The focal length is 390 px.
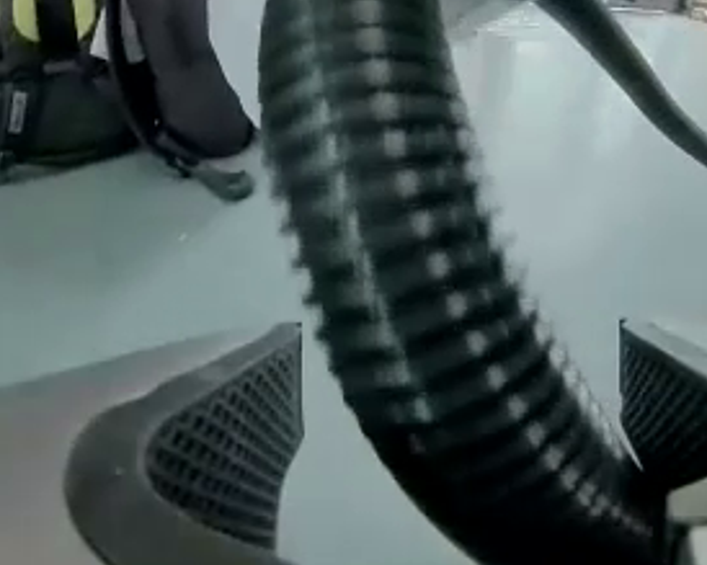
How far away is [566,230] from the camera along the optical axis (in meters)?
0.563

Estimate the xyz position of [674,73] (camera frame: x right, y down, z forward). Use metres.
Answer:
(1.165, -0.699, 0.955)

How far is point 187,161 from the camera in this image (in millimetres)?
668

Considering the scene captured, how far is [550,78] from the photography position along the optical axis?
0.904 meters

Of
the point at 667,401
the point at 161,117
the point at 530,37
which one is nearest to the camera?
the point at 667,401

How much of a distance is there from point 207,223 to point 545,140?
66.4 centimetres

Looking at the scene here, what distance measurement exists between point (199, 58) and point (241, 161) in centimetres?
20.2

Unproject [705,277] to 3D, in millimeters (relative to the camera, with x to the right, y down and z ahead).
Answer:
(538, 36, 471)

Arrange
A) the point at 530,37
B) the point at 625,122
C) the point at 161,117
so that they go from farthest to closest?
the point at 530,37
the point at 625,122
the point at 161,117

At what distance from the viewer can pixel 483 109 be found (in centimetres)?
79.5

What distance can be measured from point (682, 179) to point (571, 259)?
399 mm

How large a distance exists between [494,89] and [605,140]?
0.326m

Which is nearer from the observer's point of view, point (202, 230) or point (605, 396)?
point (605, 396)

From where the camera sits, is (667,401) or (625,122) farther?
(625,122)

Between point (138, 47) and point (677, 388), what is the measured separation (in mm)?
758

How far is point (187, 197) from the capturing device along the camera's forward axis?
2.107 feet

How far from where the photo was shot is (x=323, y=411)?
17.27 inches

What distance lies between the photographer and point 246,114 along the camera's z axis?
2.134ft

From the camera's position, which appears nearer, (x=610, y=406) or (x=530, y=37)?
(x=610, y=406)

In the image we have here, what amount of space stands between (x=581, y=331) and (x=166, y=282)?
1.780ft

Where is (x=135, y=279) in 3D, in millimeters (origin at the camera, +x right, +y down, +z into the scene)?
(-296, 10, 545)

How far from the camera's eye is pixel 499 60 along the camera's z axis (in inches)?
38.67

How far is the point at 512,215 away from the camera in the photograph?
0.593 metres
